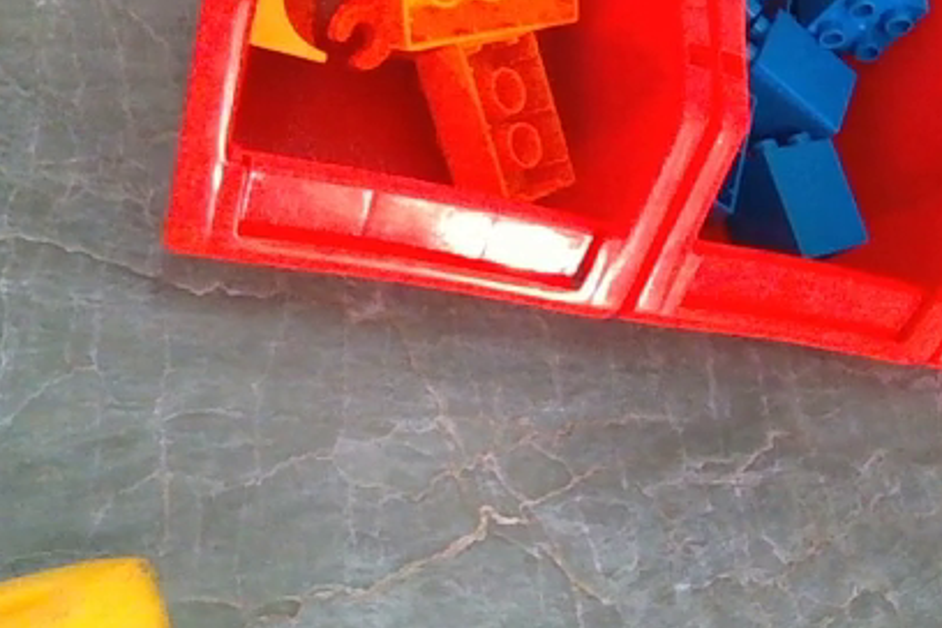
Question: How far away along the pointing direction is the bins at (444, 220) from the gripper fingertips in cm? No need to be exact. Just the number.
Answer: 14

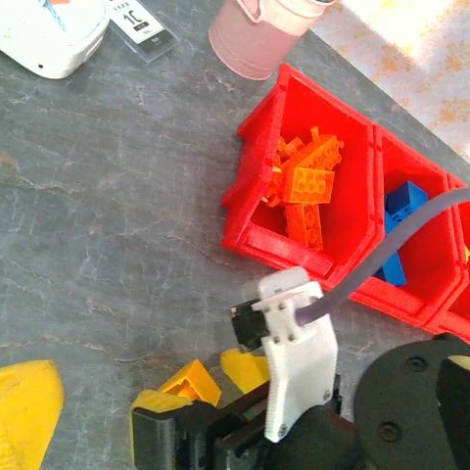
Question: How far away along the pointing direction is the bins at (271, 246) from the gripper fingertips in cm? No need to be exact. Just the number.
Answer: 22

